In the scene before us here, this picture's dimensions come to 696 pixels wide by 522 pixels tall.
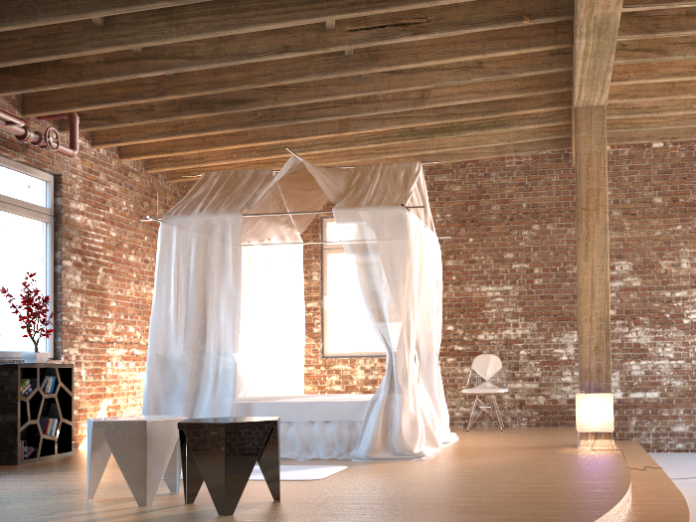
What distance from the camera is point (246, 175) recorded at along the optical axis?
8.66 meters

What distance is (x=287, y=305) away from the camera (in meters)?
9.46

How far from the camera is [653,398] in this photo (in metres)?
10.0

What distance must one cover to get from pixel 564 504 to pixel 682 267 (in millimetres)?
6320

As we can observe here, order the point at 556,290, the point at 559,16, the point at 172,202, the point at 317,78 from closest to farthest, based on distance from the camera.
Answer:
the point at 559,16 < the point at 317,78 < the point at 556,290 < the point at 172,202

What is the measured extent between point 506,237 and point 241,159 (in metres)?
3.29

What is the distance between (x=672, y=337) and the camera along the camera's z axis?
1007cm

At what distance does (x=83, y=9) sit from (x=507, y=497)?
4.29 metres

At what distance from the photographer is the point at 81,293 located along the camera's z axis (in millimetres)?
9086

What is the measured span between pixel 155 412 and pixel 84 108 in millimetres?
2805

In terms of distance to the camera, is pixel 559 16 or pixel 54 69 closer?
pixel 559 16

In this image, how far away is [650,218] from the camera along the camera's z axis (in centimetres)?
1030

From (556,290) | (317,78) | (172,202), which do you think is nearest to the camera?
(317,78)

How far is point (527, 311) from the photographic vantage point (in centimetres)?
1052

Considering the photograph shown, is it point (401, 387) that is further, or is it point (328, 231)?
point (328, 231)

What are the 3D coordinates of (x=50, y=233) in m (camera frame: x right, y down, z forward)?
(-2.86, -0.25, 8.79)

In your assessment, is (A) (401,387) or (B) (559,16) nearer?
(B) (559,16)

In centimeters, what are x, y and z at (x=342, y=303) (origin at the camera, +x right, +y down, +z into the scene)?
(-6, 55, 1120)

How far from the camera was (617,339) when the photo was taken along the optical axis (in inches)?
402

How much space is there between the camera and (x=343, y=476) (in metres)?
6.08

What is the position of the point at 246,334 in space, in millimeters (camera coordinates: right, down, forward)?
(-1095, 804, 9599)

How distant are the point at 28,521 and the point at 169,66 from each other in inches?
159

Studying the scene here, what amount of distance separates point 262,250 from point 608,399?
409 cm
